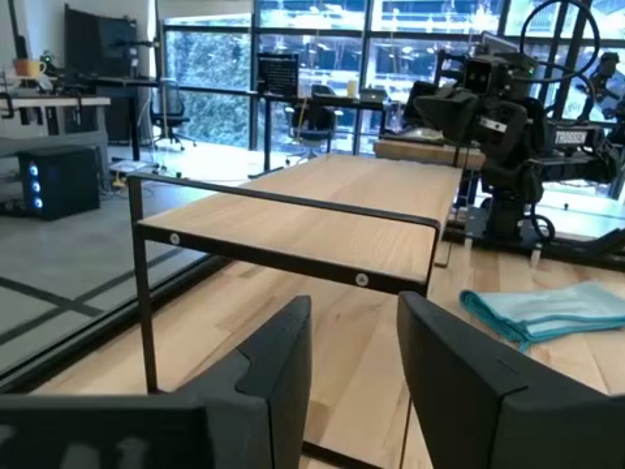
<question>The surface at (430, 431) and the surface at (305, 137): which one is nearer to the camera?
Options: the surface at (430, 431) | the surface at (305, 137)</question>
<answer>the surface at (430, 431)</answer>
<question>If I'm looking through this camera, how far away is the surface at (37, 209)?
Options: 636 cm | 315 cm</question>
<answer>315 cm</answer>
<question>State how much farther from the camera the surface at (51, 94) is than the surface at (537, 321).
Options: 144 cm | 281 cm | 74 cm | 38 cm</question>
<answer>281 cm</answer>
<question>Distance of the surface at (612, 203) from the lens?
Options: 753 cm | 452 cm</question>
<answer>452 cm</answer>
<question>How far off is the surface at (189, 80) from whoever took this picture?
Options: 260 cm | 926 cm | 490 cm | 137 cm</question>
<answer>490 cm</answer>
